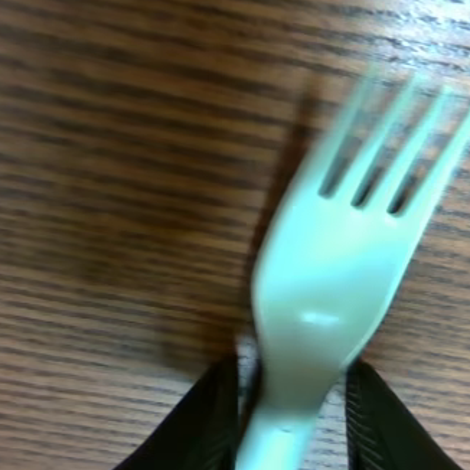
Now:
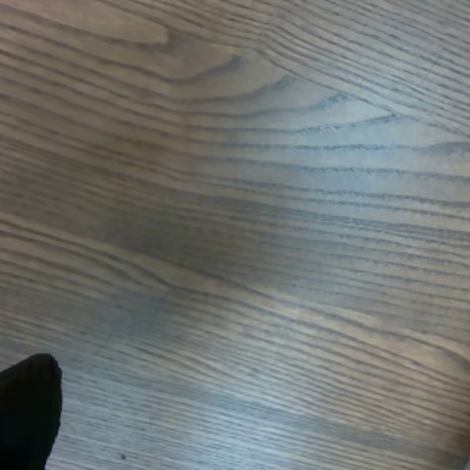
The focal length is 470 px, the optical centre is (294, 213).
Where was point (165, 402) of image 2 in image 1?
out of view
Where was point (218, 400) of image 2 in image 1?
out of view
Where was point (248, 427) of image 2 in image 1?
out of view
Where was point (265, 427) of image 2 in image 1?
out of view
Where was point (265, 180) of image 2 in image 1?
out of view
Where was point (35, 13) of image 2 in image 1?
out of view
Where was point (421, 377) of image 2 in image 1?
out of view
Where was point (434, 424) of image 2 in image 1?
out of view
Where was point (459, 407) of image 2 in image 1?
out of view
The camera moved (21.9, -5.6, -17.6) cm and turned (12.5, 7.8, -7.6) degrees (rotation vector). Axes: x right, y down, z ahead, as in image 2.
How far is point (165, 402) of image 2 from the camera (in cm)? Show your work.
In image 1: out of view, so can't triangulate
Depth by eye ≈ 28.0 cm
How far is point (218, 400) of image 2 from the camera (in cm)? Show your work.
In image 1: out of view, so can't triangulate
Depth by eye ≈ 28.4 cm
